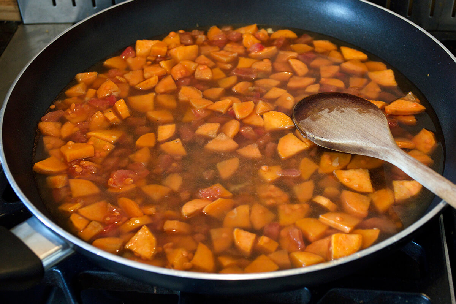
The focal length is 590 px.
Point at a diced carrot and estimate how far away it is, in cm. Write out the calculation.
Position in the image: (340, 221)
Opposite edges: (319, 217), (357, 224)
Span in the image = √((357 − 319)² + (224 − 217)²) = 39 px
True span ≈ 2.5 cm
Distance = focal length × true span / span in the image = 590 × 2.5 / 39 = 37.8 cm
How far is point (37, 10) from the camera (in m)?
0.543
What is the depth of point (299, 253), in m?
0.364
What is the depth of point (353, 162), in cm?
41.5
